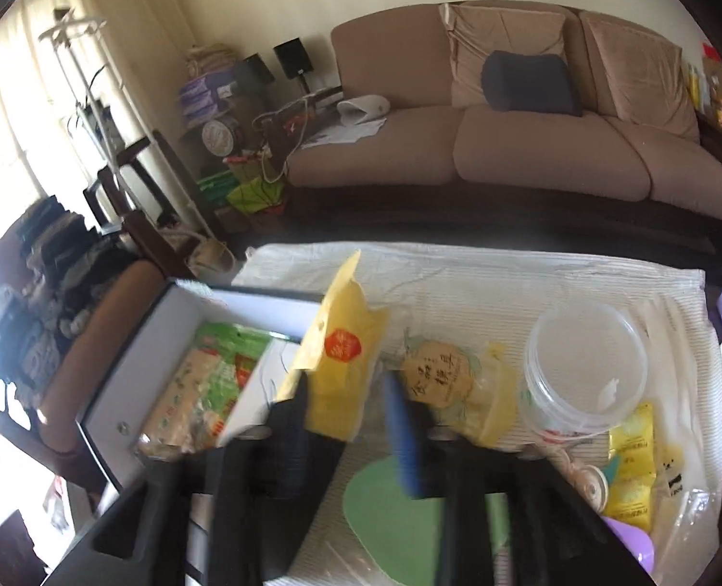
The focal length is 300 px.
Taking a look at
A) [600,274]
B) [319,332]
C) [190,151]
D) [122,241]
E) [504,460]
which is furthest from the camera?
[190,151]

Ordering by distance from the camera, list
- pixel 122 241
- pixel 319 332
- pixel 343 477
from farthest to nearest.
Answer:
pixel 122 241
pixel 343 477
pixel 319 332

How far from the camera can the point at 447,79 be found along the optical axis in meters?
0.926

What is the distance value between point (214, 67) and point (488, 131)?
1.540m

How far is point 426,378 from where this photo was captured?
23.8 cm

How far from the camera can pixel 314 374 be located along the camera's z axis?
17.7cm

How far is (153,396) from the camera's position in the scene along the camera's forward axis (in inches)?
14.43

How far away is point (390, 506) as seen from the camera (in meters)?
0.183

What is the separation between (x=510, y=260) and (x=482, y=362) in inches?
7.18

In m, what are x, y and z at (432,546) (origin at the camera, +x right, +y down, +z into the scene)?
(0.054, 0.180, 0.148)

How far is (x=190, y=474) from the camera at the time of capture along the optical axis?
0.058 m

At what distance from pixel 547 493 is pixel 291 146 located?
45.74 inches

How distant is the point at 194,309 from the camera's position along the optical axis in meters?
0.436

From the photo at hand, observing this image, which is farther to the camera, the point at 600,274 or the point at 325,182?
the point at 325,182

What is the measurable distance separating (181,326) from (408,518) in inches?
16.96

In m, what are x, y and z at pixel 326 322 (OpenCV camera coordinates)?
(-0.023, 0.020, 0.200)

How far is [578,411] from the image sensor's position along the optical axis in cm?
14.9

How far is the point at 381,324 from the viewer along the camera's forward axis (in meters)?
0.221

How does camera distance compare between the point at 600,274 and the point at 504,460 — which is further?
the point at 600,274

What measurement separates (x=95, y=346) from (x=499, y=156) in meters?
1.243

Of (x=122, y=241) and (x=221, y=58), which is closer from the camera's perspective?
(x=122, y=241)

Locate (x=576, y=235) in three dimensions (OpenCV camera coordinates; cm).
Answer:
(64.7, -17.5, 70.7)
